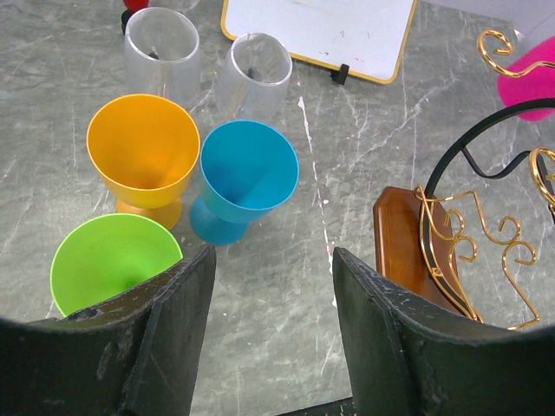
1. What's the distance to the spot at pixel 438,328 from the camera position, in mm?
69 mm
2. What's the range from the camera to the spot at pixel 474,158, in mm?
617 mm
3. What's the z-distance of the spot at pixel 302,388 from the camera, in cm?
39.9 cm
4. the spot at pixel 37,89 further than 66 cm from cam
No
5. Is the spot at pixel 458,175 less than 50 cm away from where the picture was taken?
No
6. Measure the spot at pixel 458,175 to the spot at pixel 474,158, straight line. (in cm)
6.3 cm
